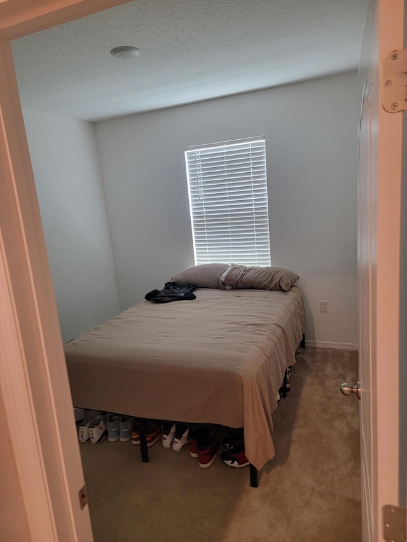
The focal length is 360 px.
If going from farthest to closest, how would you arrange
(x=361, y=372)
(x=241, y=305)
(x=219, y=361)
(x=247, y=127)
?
(x=247, y=127) > (x=241, y=305) > (x=219, y=361) > (x=361, y=372)

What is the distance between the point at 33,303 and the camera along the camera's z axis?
2.62ft

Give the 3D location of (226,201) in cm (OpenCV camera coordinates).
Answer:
(25, -74, 388)

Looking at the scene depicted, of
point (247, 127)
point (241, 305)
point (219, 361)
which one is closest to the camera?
point (219, 361)

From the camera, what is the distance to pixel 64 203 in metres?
3.72

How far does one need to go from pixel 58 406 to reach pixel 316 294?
10.4 ft

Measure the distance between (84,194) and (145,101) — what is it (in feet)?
3.96

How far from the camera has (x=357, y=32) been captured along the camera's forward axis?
2285 millimetres

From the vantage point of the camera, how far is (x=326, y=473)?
2033mm

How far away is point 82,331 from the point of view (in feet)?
12.8

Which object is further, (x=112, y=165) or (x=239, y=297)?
(x=112, y=165)

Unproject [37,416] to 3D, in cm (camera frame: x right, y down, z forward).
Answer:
(-37, 32, 81)

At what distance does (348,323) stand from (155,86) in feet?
9.13

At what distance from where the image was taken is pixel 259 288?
137 inches

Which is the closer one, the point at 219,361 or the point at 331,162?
the point at 219,361

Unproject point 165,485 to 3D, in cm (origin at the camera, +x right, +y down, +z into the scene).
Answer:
(-22, 121, 205)

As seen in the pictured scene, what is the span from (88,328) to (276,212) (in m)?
2.37

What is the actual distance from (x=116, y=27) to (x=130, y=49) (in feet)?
0.93

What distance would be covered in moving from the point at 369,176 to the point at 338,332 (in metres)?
3.15

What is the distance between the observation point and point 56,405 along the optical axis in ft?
2.77

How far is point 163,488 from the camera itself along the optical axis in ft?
6.67

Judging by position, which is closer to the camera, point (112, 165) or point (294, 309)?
point (294, 309)

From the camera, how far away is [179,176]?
13.1 ft
